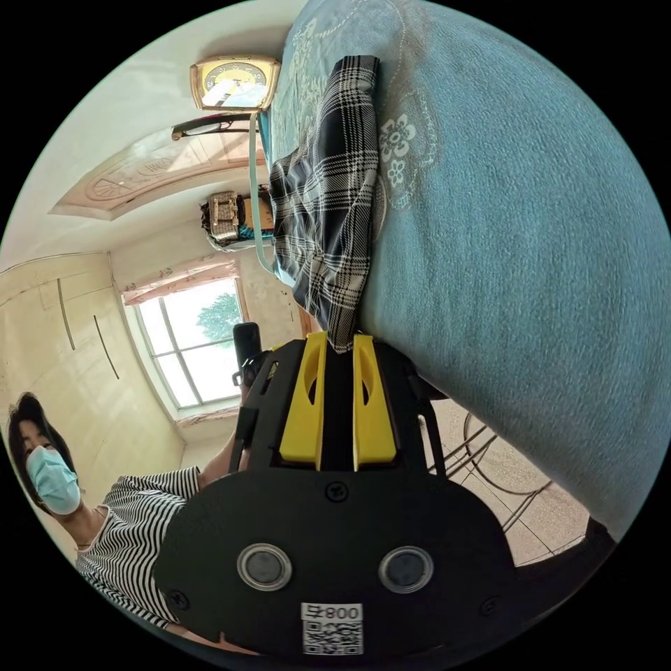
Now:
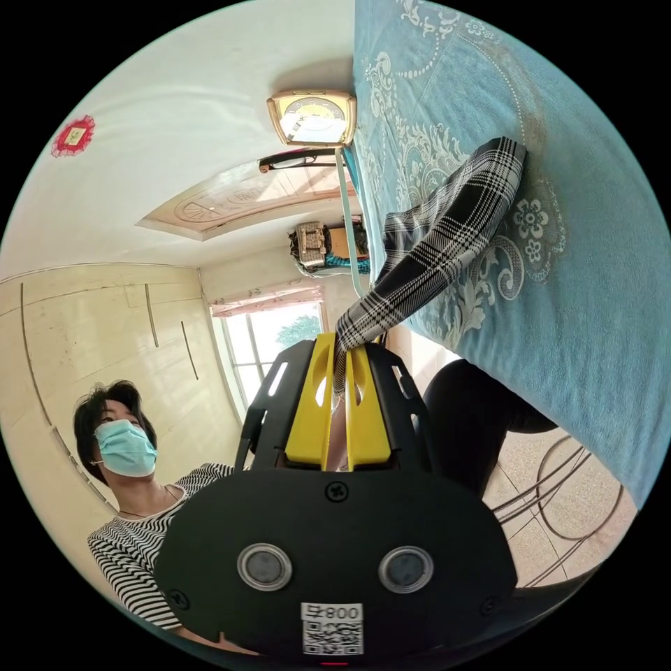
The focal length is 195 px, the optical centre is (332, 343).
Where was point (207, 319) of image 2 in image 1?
[120, 308]
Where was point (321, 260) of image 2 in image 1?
[233, 232]
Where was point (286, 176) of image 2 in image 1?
[200, 143]
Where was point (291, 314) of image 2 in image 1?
[209, 293]
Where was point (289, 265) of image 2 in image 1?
[200, 239]
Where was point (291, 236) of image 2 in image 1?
[202, 208]
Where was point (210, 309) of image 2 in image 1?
[122, 298]
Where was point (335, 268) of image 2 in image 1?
[248, 240]
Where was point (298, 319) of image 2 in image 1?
[218, 299]
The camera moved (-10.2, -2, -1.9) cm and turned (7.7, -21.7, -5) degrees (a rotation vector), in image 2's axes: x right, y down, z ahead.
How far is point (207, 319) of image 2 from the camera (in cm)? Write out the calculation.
Same point in image 1: (120, 308)
Lens distortion: too large to triangulate
Depth by eye ≈ 381.4 cm
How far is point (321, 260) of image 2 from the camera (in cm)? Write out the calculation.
Same point in image 1: (233, 232)
Lens distortion: too large to triangulate
Depth by eye ≈ 263.8 cm
